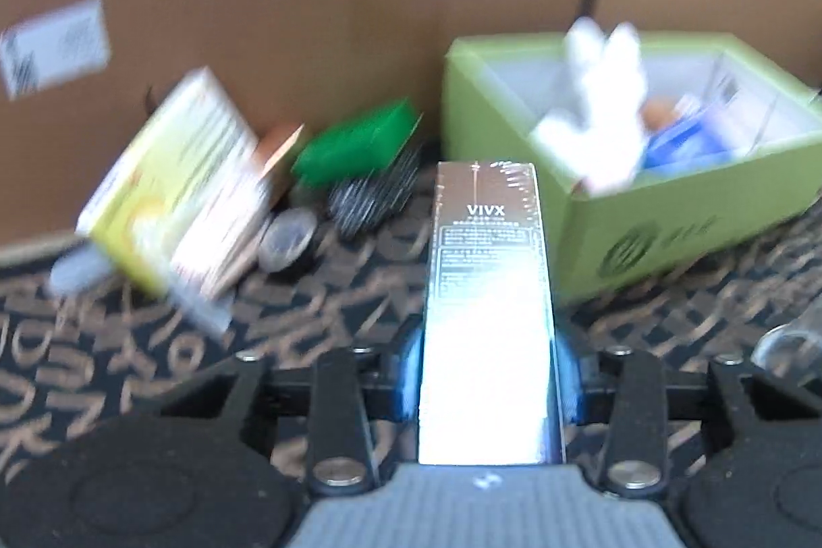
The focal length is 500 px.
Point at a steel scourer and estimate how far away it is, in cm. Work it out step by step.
Position in the image: (369, 192)
Edge pixels: (369, 175), (390, 219)
Size in pixels = √((390 - 369)² + (219 - 175)²) = 49 px
Real size ≈ 3.1 cm
Depth = focal length × real size / size in pixels = 500 × 3.1 / 49 = 31.6 cm
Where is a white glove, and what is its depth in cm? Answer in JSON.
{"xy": [593, 113], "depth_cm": 33.9}
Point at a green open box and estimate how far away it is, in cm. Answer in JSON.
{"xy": [700, 208], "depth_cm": 27.7}
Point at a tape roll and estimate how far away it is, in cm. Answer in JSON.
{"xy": [289, 232], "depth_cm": 28.0}
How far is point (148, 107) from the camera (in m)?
0.265
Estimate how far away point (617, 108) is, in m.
0.340
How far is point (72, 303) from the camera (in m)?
0.225
